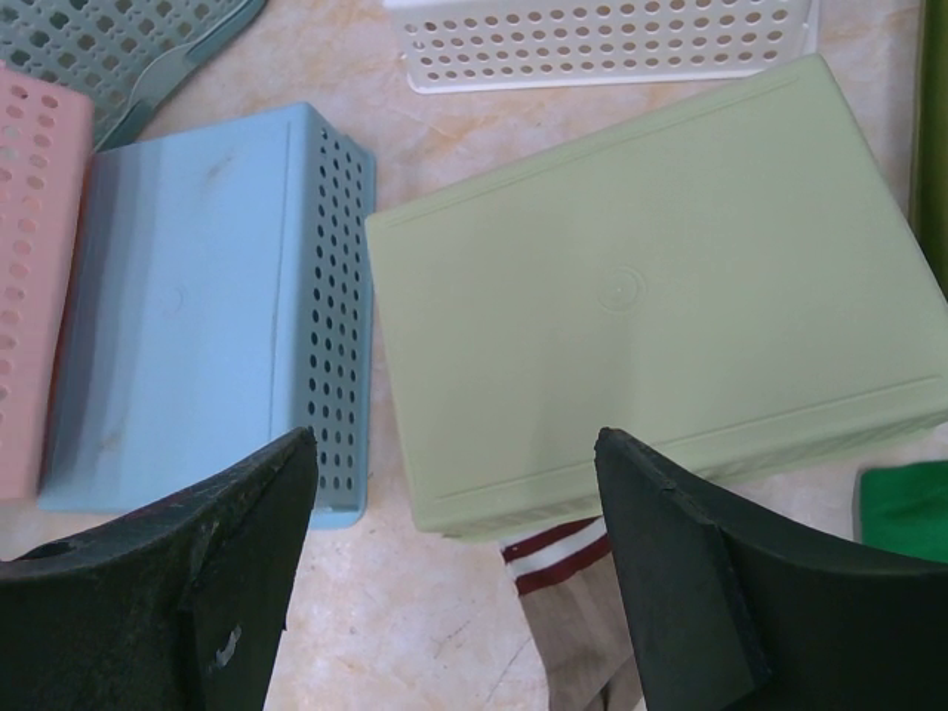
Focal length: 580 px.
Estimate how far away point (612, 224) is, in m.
0.306
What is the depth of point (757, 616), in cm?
7.0
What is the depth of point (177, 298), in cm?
37.7
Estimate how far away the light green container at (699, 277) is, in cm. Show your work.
Physical span: about 26.2 cm
Edge pixels: (390, 369), (910, 234)
Apparent span = sqrt((910 - 390)^2 + (369 - 234)^2) = 537 px
Depth = focal length * physical span / apparent span = 580 * 26.2 / 537 = 28.3 cm
